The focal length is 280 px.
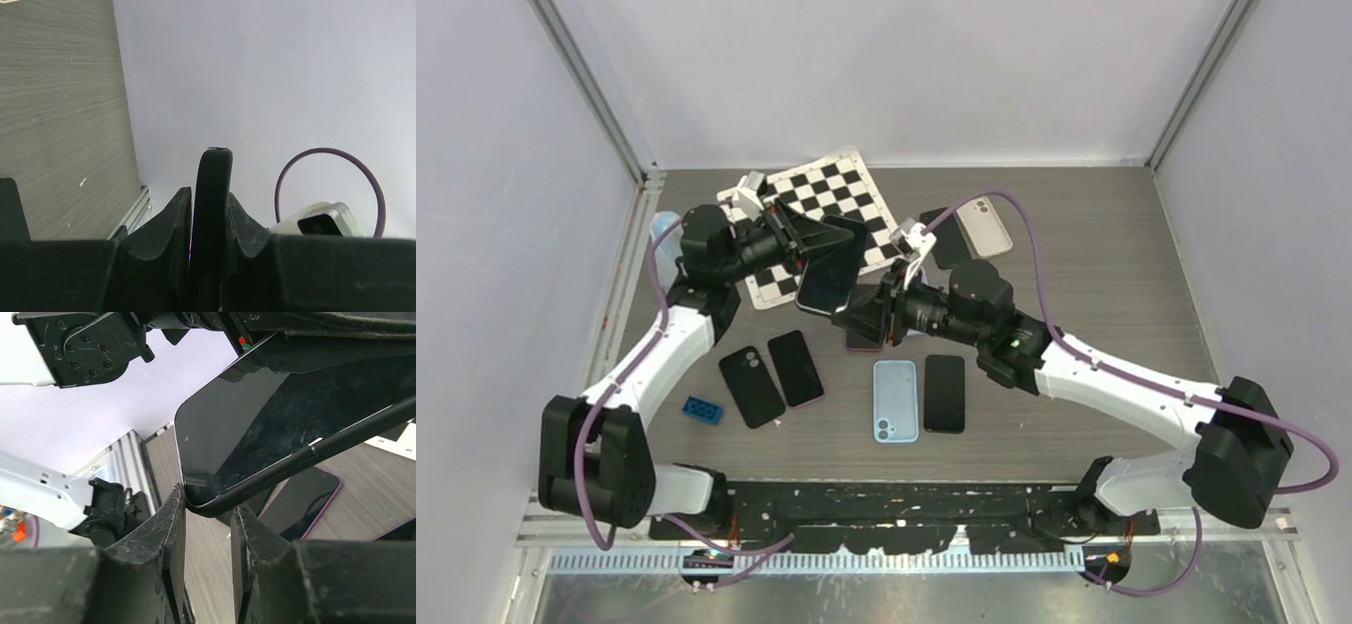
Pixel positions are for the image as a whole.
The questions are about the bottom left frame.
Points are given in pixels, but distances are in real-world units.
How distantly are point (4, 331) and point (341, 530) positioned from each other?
0.40m

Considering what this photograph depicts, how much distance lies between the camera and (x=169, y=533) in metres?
0.09

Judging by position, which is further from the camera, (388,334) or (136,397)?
(136,397)

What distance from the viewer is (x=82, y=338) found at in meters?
0.20

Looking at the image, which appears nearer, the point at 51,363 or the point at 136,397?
the point at 51,363

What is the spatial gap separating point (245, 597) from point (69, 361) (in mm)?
212

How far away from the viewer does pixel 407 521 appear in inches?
12.99

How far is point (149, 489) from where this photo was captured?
577 mm

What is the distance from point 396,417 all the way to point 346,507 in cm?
31.3

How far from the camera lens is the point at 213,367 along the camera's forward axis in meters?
0.68

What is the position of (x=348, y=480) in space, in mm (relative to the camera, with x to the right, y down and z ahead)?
(200, 18, 391)

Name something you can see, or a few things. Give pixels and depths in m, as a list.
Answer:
- purple-edged phone (303, 497): 0.403 m
- phone case (208, 506): 0.121 m
- glossy screen (232, 422): 0.129 m

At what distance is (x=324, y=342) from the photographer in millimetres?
120

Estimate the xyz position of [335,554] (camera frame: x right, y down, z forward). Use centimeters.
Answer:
(1.6, 1.1, 3.4)

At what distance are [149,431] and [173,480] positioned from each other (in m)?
0.24

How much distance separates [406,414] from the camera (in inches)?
3.70

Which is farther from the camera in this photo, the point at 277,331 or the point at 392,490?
the point at 392,490

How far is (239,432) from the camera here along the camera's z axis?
0.12 m
